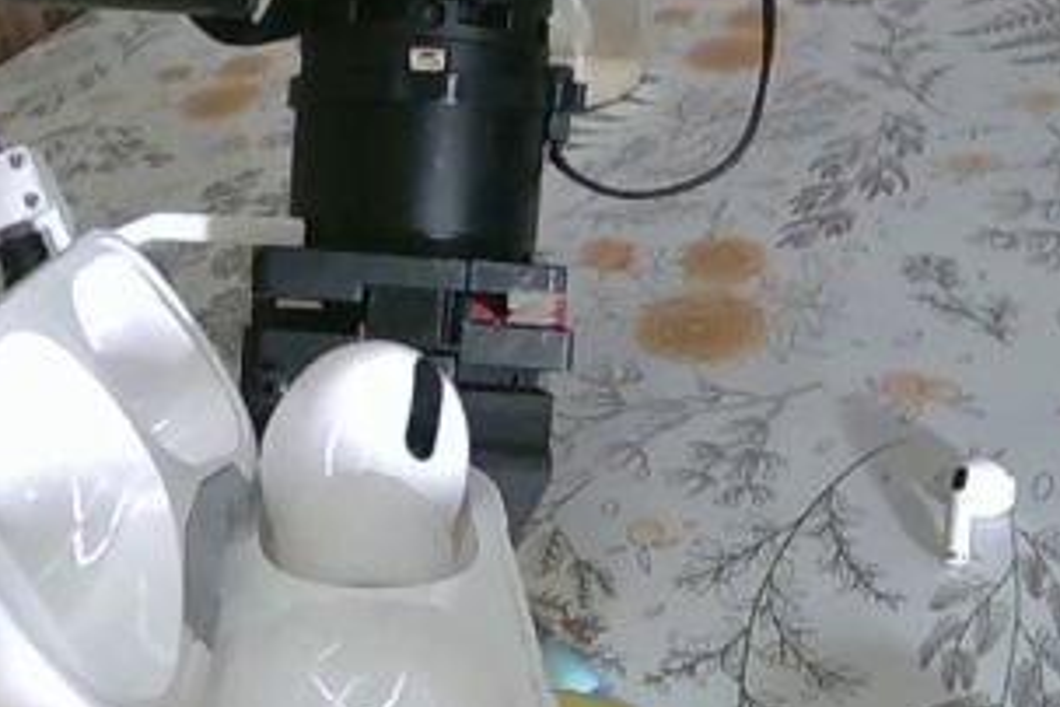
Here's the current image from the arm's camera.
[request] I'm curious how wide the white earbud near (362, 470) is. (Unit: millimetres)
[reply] 12 millimetres
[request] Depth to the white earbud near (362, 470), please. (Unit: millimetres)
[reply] 76 millimetres
